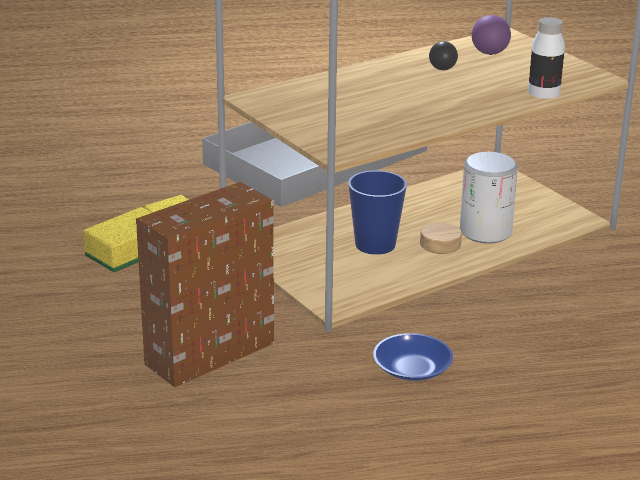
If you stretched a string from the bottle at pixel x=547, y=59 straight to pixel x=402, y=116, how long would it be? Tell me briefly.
Roughly 0.21 metres in a straight line.
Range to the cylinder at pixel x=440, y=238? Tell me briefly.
Looks like 1.92 metres.
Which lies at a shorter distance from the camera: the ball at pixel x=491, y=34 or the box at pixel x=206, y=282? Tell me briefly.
The closer one is the box.
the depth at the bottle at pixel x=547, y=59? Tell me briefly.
The bottle at pixel x=547, y=59 sits about 1.82 metres away.
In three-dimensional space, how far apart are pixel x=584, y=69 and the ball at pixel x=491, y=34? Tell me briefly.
Looks like 0.14 metres.
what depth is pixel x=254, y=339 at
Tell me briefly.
Its depth is about 1.71 metres.
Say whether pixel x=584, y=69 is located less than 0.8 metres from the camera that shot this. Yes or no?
no
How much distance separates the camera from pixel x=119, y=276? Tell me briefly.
Looks like 1.88 metres.
